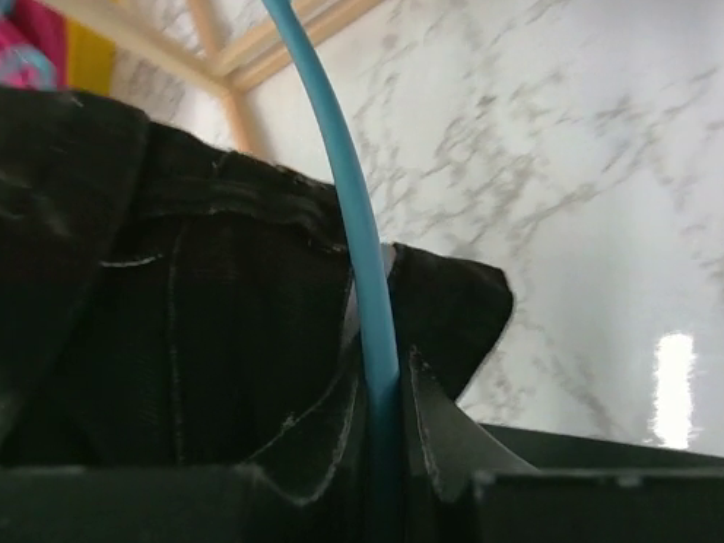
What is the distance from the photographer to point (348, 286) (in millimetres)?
152

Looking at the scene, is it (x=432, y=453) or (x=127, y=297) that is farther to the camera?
(x=127, y=297)

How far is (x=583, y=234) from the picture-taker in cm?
37.2

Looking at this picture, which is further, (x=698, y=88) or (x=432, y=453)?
(x=698, y=88)

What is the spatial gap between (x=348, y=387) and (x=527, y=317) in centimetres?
29.2

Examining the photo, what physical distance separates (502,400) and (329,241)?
271 millimetres

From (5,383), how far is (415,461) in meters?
0.08

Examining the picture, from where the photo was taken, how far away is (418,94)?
43.3 cm

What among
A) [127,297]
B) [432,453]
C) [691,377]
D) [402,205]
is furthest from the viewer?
[402,205]

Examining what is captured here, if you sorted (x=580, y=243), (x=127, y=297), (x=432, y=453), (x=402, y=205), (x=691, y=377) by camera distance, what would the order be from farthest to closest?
(x=402, y=205) → (x=580, y=243) → (x=691, y=377) → (x=127, y=297) → (x=432, y=453)

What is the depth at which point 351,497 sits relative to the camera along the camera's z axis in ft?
0.24

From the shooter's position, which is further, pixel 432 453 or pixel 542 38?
pixel 542 38

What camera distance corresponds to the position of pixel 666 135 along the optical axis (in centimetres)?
35.5

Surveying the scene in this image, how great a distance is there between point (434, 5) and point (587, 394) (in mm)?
306

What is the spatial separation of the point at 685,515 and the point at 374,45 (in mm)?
463

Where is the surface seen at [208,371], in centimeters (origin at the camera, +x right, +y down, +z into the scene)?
(-3.5, 2.3, 13.2)

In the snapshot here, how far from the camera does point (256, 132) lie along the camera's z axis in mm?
490

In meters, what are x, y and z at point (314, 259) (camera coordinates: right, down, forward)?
(-0.012, -0.003, 0.152)

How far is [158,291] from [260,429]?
0.129 ft

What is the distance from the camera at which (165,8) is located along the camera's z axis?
55.4cm

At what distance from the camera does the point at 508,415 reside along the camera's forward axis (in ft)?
1.25

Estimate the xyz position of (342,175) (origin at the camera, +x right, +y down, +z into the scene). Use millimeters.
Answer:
(-4, -21, 127)

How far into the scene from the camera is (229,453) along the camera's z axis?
0.13 metres
